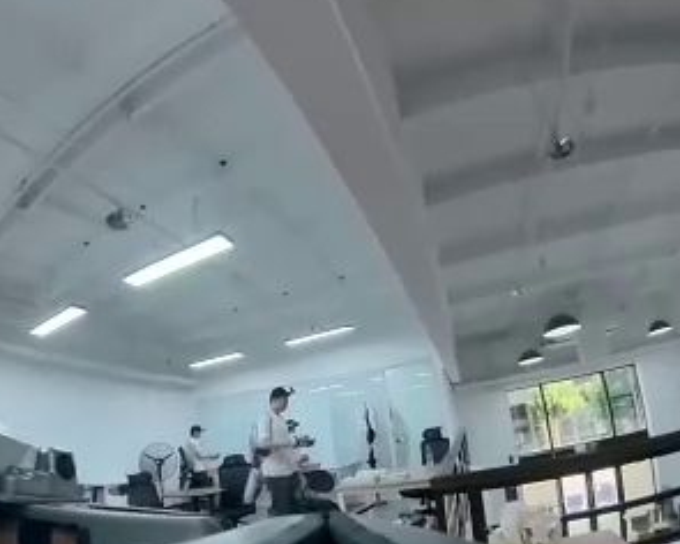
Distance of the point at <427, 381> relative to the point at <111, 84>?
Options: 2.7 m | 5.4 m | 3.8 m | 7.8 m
5.4 m
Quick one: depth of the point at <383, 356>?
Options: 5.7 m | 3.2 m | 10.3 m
5.7 m
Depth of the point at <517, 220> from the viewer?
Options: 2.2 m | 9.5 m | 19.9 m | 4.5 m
4.5 m
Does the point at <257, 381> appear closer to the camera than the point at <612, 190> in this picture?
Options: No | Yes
No
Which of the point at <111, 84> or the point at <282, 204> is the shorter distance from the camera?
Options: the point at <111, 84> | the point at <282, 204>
the point at <111, 84>
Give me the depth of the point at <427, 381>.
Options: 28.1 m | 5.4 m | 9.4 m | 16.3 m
5.4 m
